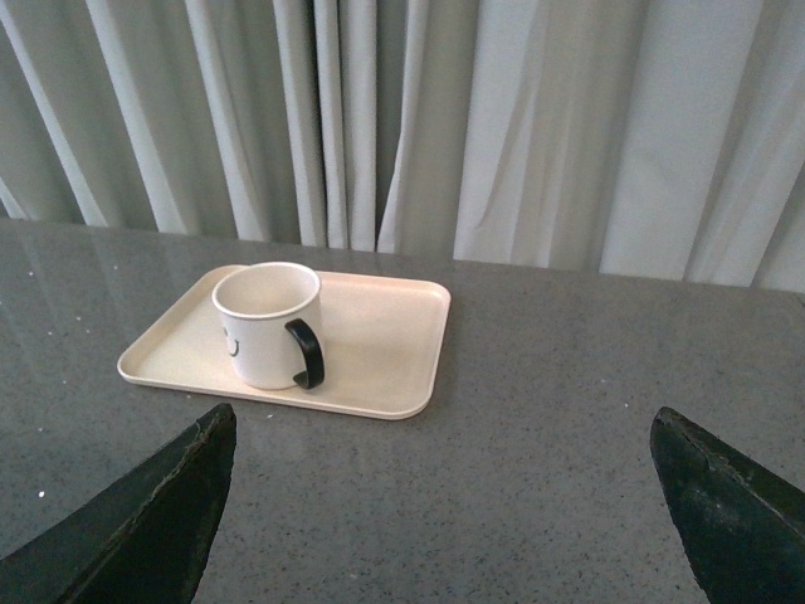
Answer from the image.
- Tell me the gap between the fingertips and the mug. Use centimeters. Leave out the unit.
= 34.8
